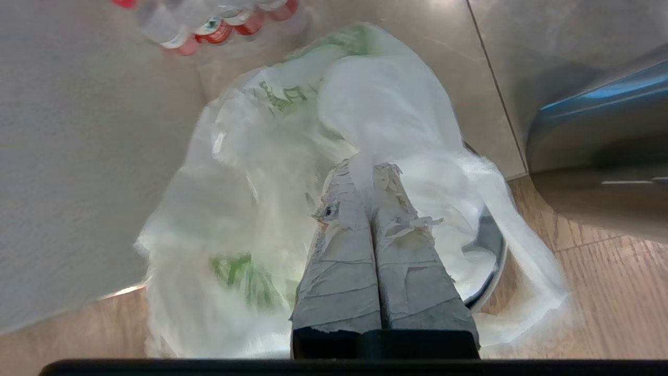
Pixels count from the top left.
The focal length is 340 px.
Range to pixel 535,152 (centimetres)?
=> 50.2 cm
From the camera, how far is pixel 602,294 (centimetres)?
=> 50.7 cm
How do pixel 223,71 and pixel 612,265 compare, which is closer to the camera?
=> pixel 612,265
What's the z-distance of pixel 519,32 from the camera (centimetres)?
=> 54.7 cm
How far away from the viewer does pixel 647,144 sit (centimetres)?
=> 27.5 cm
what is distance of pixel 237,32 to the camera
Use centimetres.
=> 58.9 cm
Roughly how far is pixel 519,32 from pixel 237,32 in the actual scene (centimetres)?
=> 47.5 cm
